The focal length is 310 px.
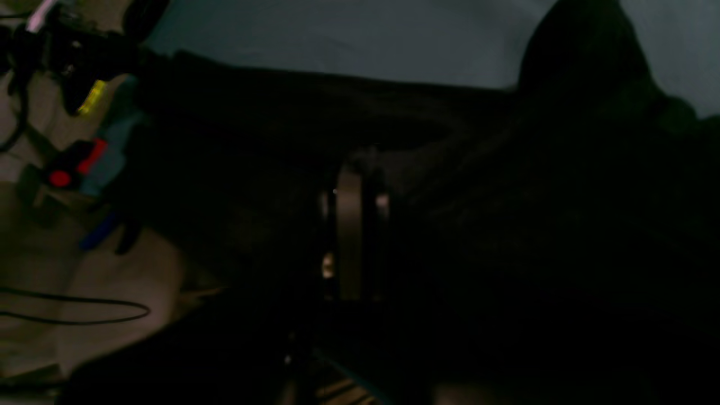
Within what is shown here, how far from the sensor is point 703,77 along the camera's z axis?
0.144 meters

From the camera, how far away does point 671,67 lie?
0.497 feet

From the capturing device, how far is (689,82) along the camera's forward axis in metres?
0.146

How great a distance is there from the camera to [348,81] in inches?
9.96

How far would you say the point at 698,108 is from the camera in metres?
0.142

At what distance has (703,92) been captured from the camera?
142 mm

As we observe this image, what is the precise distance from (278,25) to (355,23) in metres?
0.105

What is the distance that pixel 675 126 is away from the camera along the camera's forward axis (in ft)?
0.466

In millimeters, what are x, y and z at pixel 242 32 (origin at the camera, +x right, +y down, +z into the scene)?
(-141, -202, 364)

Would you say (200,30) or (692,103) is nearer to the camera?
(692,103)

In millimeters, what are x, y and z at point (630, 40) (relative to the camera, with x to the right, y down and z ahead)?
(140, -84, 157)

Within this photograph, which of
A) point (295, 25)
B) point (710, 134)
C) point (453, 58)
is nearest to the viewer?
point (710, 134)

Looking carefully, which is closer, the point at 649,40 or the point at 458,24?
the point at 649,40

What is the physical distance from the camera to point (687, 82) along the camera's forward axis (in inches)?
5.76

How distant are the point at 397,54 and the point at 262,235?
0.178 metres

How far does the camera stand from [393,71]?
0.244 m

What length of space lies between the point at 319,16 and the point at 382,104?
0.152 metres

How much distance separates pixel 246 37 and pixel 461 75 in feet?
0.884

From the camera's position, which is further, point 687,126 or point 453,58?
point 453,58

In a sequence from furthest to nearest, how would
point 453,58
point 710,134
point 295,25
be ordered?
point 295,25
point 453,58
point 710,134

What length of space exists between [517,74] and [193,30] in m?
0.430

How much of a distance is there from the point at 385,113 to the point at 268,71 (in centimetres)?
14.8

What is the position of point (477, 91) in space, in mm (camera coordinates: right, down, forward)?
(75, -71, 198)
